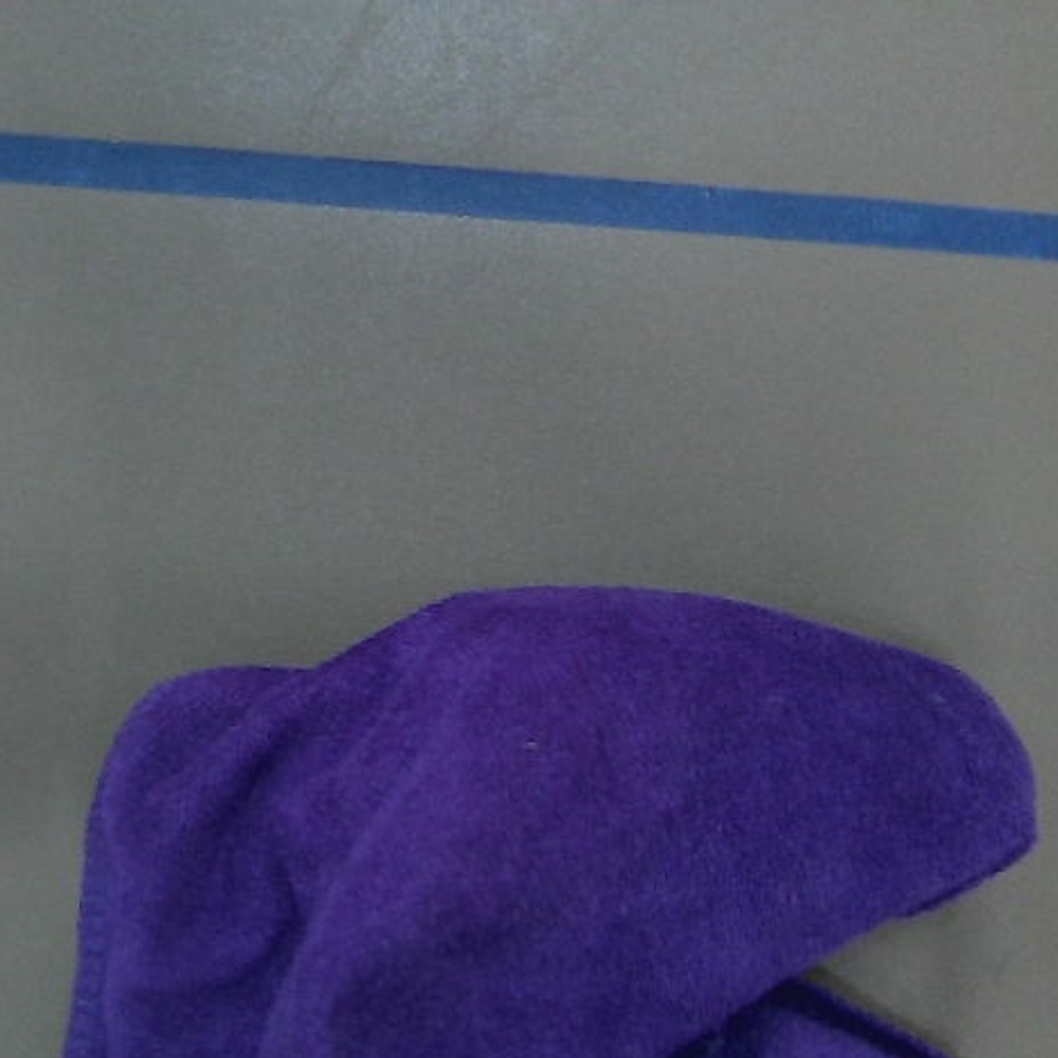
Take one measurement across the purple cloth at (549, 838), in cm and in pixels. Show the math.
Actual size ≈ 17.2 cm
Edge pixels: (89, 838), (1031, 838)
Apparent size = 1031 - 89 = 942 px
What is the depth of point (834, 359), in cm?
21.9
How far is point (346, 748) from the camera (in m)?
0.188
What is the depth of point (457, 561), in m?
0.214
